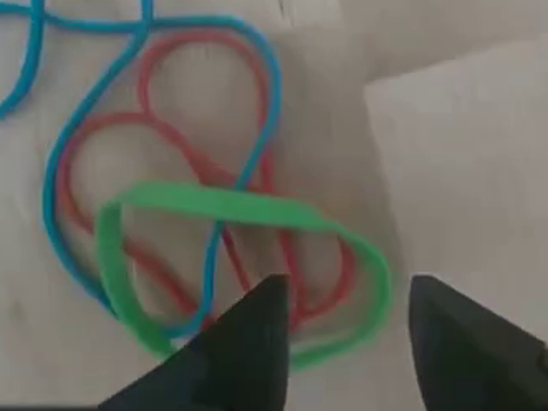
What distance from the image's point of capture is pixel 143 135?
0.125 m

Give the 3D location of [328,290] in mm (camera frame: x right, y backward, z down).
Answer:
(13, -127, 20)

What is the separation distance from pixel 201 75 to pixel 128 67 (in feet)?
0.054

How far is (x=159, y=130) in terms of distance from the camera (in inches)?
4.85

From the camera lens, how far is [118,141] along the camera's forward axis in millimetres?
125

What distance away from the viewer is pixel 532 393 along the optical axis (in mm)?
62

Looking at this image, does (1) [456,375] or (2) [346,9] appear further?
(2) [346,9]

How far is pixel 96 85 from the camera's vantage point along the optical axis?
122mm

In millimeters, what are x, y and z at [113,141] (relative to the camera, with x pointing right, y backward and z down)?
(-37, -125, -15)

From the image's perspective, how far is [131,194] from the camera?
0.408 ft

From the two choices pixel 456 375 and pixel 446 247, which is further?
pixel 446 247

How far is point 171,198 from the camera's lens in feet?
0.396

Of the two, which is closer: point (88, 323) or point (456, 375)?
point (456, 375)

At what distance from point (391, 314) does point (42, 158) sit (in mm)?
90

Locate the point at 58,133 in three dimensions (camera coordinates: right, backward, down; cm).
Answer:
(-4.9, -12.6, -1.6)

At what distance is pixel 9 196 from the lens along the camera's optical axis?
0.424 ft

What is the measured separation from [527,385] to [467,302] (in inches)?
1.21

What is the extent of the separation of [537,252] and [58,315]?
0.380 ft

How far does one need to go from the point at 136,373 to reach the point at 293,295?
1.76 inches

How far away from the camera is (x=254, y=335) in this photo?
0.079 meters

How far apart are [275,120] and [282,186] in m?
0.015
